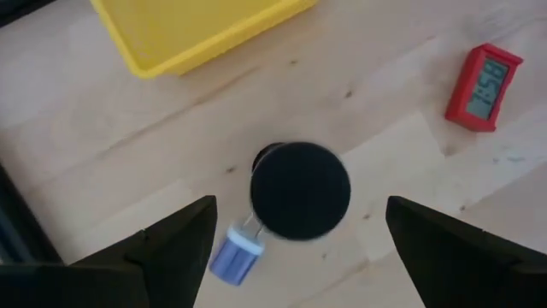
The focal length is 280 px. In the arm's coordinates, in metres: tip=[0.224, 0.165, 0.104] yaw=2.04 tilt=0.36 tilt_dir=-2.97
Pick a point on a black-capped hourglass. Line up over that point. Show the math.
Black-capped hourglass: at (298, 190)
Going straight down, the gripper lands at: (297, 202)
Error right in the picture ~ 0.000 m
Error up in the picture ~ 0.005 m
Picture right, in the arm's axes = (cos(yaw), sin(yaw)) = (cos(2.04), sin(2.04)) = (-0.452, 0.892)
Picture up, in the arm's axes = (-sin(yaw), cos(yaw)) = (-0.892, -0.452)
Move = error right * picture right + error up * picture up = 0.000 * (-0.452, 0.892) + 0.005 * (-0.892, -0.452) = (-0.004, -0.002) m
Target = tip + move = (0.224, 0.165) + (-0.004, -0.002) = (0.220, 0.163) m
Distance to move = sqrt((-0.004)**2 + (-0.002)**2) = 0.004 m
Lined up before the move (within 0.02 m)? 0.004 < 0.02, so yes
